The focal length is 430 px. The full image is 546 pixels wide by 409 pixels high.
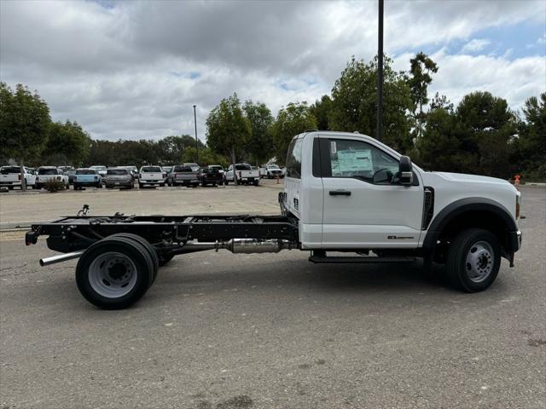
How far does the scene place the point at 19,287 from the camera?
5.89m

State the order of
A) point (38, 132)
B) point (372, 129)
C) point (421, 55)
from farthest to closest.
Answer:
point (421, 55), point (38, 132), point (372, 129)

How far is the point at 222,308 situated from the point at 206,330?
669 mm

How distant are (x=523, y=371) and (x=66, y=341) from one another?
4.01 m

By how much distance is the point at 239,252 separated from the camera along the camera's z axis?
18.5ft

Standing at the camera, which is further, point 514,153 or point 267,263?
point 514,153

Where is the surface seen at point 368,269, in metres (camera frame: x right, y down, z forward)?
(1.49, 1.01, 6.71)

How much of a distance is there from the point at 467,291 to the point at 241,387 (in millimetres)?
3414

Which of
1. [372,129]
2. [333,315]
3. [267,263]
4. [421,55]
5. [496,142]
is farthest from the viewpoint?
[421,55]

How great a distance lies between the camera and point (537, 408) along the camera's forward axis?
116 inches

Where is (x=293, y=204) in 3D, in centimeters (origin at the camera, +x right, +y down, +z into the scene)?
(28, -1, 598)

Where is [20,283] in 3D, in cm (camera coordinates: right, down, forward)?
(-357, 111, 611)

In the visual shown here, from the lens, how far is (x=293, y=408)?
9.70 ft

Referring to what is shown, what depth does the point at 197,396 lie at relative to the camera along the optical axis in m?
3.13

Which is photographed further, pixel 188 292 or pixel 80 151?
pixel 80 151

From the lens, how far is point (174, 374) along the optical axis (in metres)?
3.44

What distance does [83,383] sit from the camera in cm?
333

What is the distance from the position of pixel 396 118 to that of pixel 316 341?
16212 millimetres

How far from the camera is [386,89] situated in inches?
739

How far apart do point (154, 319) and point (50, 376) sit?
52.1 inches

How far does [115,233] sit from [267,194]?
1703 cm

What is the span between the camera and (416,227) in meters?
5.28

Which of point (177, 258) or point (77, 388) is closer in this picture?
point (77, 388)
